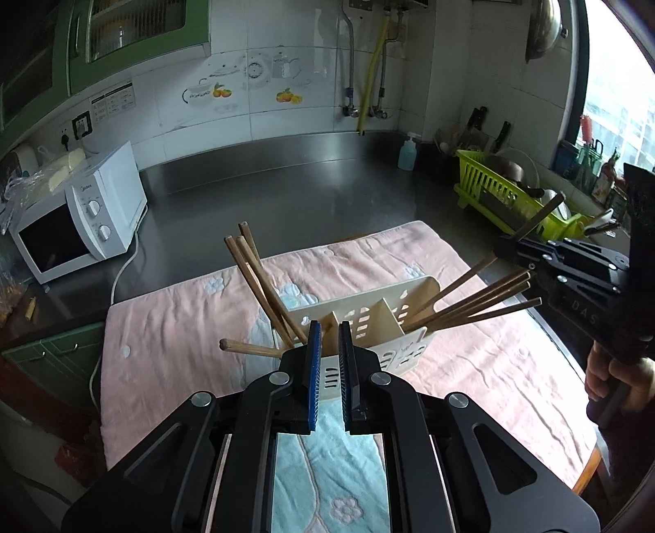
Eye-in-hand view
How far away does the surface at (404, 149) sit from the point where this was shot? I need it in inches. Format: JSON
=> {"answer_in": 35.9}
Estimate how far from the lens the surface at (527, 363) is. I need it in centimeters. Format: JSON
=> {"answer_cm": 33.2}
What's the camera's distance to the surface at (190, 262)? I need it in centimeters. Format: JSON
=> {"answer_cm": 50.7}
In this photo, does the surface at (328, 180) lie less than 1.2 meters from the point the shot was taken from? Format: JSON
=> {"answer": true}
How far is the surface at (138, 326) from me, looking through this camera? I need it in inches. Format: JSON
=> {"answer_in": 14.2}
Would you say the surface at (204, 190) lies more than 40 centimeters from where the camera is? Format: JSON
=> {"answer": true}
